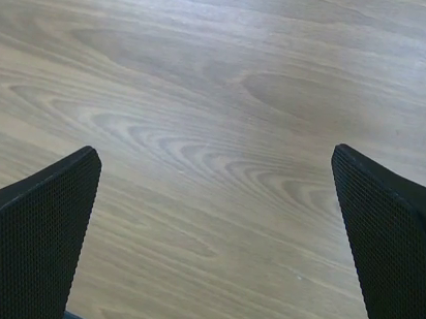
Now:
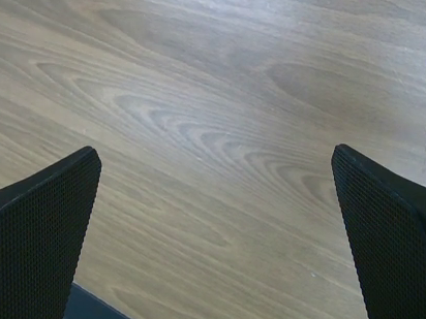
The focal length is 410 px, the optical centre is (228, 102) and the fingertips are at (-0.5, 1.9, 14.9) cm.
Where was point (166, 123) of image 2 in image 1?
[146, 138]
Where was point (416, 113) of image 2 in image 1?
[385, 114]
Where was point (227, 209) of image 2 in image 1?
[211, 219]
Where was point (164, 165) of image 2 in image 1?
[146, 180]
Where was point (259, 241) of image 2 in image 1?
[244, 248]
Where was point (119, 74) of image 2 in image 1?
[95, 93]
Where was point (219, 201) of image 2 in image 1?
[203, 212]
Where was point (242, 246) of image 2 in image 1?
[228, 255]
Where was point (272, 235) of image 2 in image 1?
[257, 242]
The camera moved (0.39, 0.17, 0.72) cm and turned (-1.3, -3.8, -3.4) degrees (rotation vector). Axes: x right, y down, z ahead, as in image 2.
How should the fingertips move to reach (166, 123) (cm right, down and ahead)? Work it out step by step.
Match in image 1: (146, 138)
Lens distortion: small
With the camera's turn undone = (146, 138) rotated by (1.3, 3.8, 3.4) degrees = (172, 124)
Disparity in x = 172 - 166 = 6 px, too small to triangulate
Depth ≈ 34.1 cm
Right of the camera = (x - centre x) × depth / focal length = (166 - 228) × 34.1 / 410 = -5.2 cm
Down from the camera = (y - centre y) × depth / focal length = (123 - 102) × 34.1 / 410 = 1.7 cm
From the fingertips = (right, down, depth) - fingertips = (-5.2, 1.7, 34.1) - (-0.5, 1.9, 14.9) = (-4.7, -0.2, 19.2) cm
Between the fingers? no
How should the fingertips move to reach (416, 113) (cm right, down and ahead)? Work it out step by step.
Match in image 1: (385, 114)
Lens distortion: small
With the camera's turn undone = (385, 114) rotated by (1.3, 3.8, 3.4) degrees = (416, 115)
Disparity in y = 115 - 113 = 2 px, too small to triangulate
Depth ≈ 27.9 cm
Right of the camera = (x - centre x) × depth / focal length = (416 - 228) × 27.9 / 410 = 12.8 cm
Down from the camera = (y - centre y) × depth / focal length = (113 - 102) × 27.9 / 410 = 0.7 cm
From the fingertips = (right, down, depth) - fingertips = (12.8, 0.7, 27.9) - (-0.5, 1.9, 14.9) = (13.3, -1.2, 13.0) cm
Between the fingers? no
